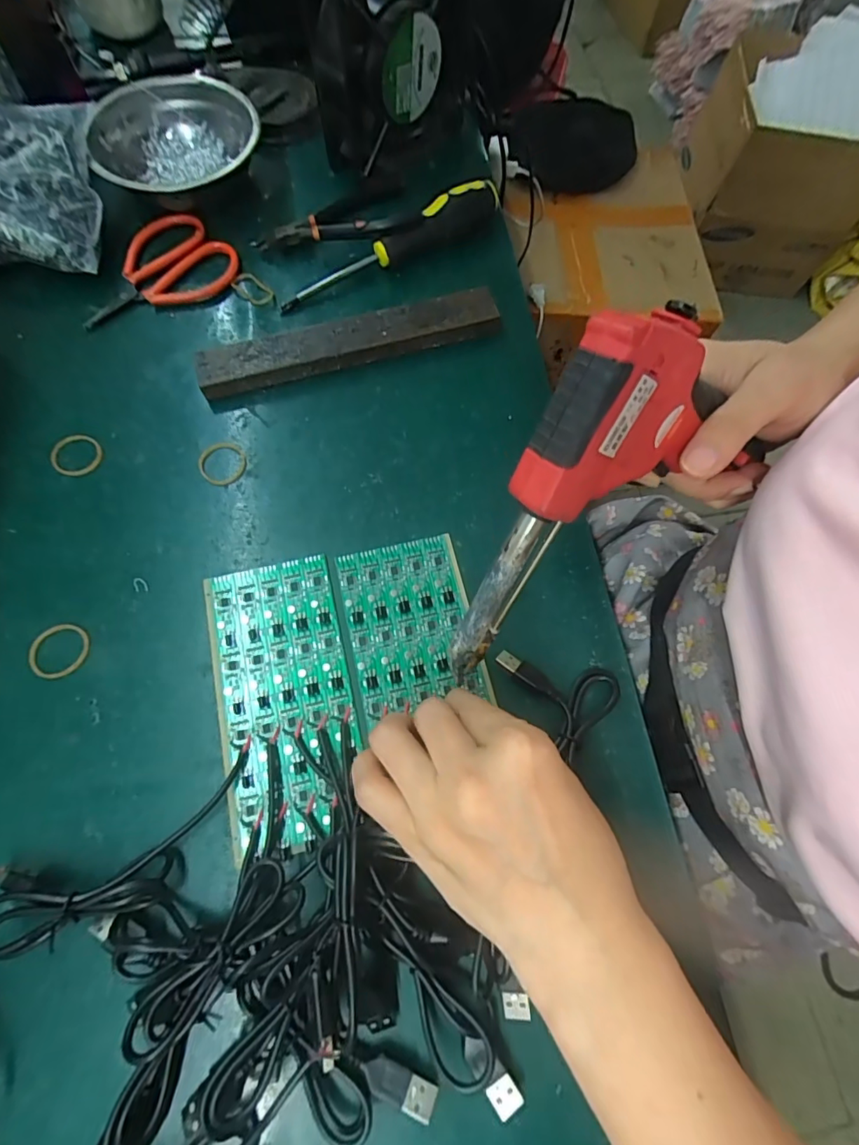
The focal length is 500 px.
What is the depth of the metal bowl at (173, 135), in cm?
38.5
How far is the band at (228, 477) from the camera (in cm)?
32.0
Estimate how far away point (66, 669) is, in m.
0.273
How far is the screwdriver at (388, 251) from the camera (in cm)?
36.7
